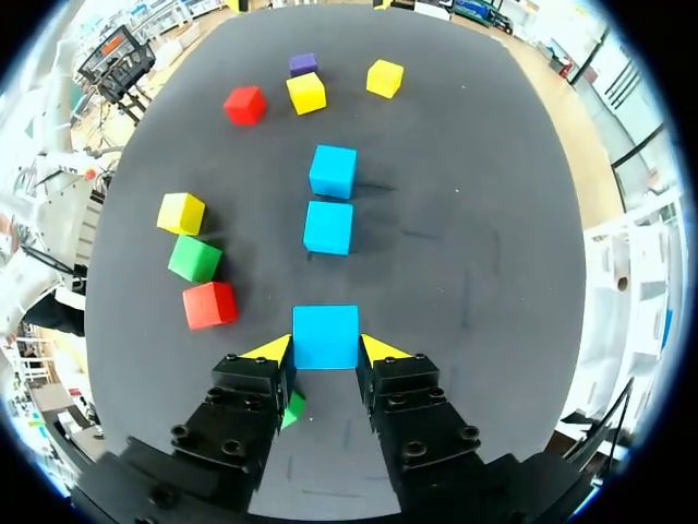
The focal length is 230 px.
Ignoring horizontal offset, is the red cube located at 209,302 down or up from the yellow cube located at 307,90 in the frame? Down
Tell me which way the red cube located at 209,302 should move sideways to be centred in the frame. Right
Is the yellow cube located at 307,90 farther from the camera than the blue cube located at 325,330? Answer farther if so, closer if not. Farther
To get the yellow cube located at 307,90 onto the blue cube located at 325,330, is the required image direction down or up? Down
